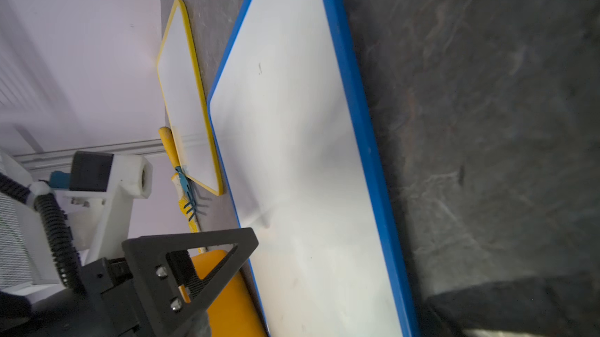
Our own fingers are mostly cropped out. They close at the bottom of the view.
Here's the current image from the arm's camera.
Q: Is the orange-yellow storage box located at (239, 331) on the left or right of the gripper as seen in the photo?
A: left
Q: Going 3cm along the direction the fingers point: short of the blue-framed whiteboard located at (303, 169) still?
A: yes
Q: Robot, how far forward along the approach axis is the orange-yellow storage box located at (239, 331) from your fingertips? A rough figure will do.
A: around 0.11m
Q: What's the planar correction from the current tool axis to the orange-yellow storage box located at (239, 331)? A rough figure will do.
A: left by 0.09m; down by 0.17m
